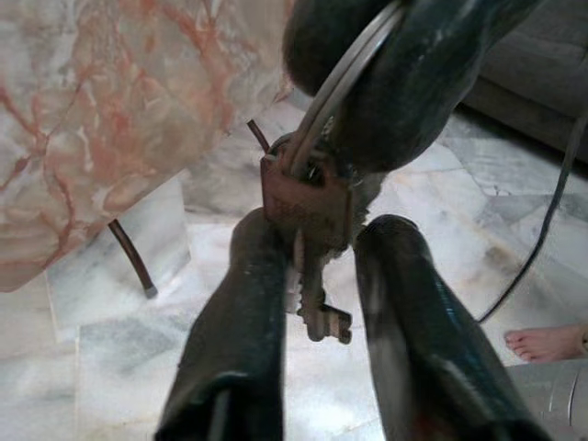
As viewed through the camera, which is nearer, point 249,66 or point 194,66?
point 194,66

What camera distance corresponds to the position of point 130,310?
0.801 meters

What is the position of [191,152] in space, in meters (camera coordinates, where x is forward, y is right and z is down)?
(0.743, -0.215, -0.143)

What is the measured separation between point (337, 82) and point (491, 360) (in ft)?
0.177

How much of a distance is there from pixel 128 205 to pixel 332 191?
66.9 cm

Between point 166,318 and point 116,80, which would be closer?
point 116,80

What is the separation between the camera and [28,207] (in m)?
0.501

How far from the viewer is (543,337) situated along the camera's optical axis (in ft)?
3.177

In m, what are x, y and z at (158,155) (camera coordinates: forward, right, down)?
(0.667, -0.253, -0.122)

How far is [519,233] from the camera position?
117.9cm

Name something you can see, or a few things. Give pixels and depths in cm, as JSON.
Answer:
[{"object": "hanging keys", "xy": [308, 207], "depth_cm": 7.8}]

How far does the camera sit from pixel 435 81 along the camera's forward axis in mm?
62

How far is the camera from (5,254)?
50.7cm

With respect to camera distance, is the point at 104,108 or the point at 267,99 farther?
the point at 267,99

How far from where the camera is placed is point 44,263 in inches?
22.35

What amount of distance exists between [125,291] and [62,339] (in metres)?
0.147

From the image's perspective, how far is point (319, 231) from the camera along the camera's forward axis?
81 mm

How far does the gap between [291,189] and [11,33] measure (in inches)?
18.78
